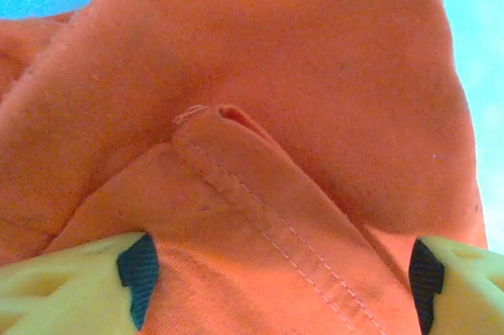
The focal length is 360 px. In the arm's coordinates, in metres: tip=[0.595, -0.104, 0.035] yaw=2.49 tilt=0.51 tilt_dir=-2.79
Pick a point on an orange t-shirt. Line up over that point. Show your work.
Orange t-shirt: at (295, 14)
Where the gripper would land: (281, 251)
Error right in the image ~ 0.006 m
Error up in the image ~ 0.064 m
Image right, in the arm's axes = (cos(yaw), sin(yaw)) = (cos(2.49), sin(2.49)) = (-0.795, 0.606)
Image up, in the arm's axes = (-sin(yaw), cos(yaw)) = (-0.606, -0.795)
Move = error right * image right + error up * image up = 0.006 * (-0.795, 0.606) + 0.064 * (-0.606, -0.795) = (-0.044, -0.047) m
New position = tip + move = (0.595, -0.104) + (-0.044, -0.047) = (0.551, -0.151) m
Distance to move = sqrt((-0.044)**2 + (-0.047)**2) = 0.064 m
Lined up before the move (within 0.02 m)? 0.064 >= 0.02, so no
